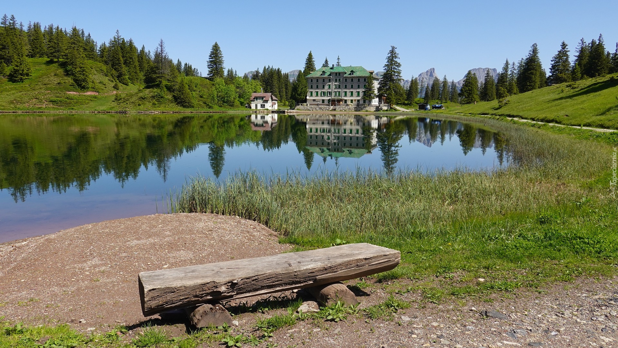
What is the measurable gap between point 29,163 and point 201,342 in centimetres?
2365

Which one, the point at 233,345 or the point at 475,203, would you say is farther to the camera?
the point at 475,203

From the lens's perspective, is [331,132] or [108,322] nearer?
[108,322]

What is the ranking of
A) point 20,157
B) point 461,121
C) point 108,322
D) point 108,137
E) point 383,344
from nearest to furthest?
point 383,344, point 108,322, point 20,157, point 108,137, point 461,121

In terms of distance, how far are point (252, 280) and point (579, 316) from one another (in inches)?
179

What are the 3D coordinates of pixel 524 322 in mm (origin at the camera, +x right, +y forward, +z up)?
(2882, 4883, -1989)

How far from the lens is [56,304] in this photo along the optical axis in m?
6.07

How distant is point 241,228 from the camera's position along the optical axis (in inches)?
416

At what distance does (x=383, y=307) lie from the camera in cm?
548

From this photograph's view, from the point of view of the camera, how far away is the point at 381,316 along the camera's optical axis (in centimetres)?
523

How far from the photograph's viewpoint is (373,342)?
4559 millimetres

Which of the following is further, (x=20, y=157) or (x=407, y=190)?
(x=20, y=157)

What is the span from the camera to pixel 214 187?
519 inches

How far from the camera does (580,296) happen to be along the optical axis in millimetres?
5609

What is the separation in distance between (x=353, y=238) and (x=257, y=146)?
2467 centimetres

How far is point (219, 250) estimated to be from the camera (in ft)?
29.5

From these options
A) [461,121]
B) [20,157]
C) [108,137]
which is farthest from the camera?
[461,121]

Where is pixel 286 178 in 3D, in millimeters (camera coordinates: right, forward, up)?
(-923, 15289, -189)

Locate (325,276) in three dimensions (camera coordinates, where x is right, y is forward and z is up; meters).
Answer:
(0.26, 5.71, -1.60)

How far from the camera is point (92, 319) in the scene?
5.64m

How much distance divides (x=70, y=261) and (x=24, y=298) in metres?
1.56

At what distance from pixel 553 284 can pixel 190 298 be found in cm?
584

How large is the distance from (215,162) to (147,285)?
2049cm
